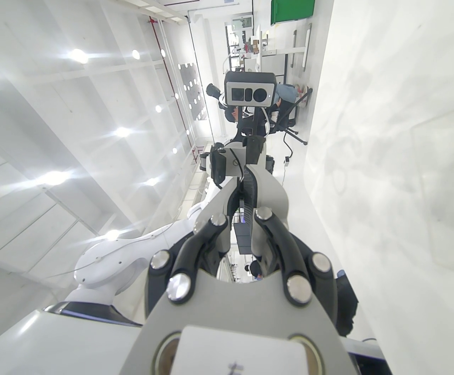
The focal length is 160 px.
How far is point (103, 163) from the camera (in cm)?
363.2
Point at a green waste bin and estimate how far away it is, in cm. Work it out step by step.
Position in the image: (282, 9)
Edge pixels: (271, 12), (313, 12)
Apparent size = 313 − 271 = 42 px
Actual size ≈ 47.5 cm
Distance from the camera = focal length × actual size / apparent size = 160 × 47.5 / 42 = 181.0 cm
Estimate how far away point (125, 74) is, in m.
4.148
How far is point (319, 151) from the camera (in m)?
0.349
